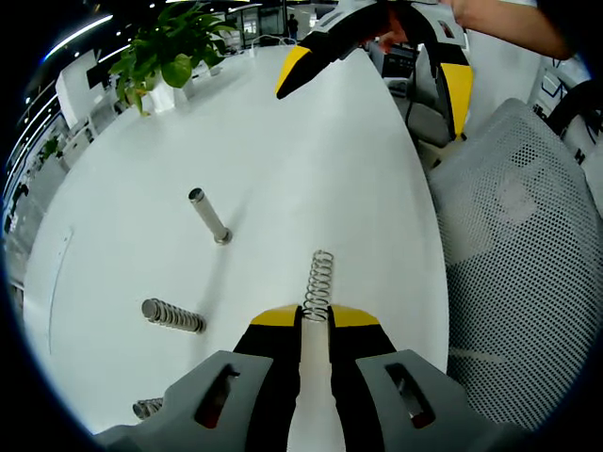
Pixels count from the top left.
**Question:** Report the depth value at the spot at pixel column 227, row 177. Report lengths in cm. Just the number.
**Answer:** 21.1

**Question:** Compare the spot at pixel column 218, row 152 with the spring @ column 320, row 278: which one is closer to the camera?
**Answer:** spring @ column 320, row 278

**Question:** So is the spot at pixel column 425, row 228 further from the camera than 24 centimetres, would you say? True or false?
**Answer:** false

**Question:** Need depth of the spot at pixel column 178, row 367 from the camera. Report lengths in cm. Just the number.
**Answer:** 9.9

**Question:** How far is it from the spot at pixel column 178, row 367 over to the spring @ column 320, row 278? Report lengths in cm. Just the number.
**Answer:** 14.2

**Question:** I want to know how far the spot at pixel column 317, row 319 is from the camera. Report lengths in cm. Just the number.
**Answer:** 12.8

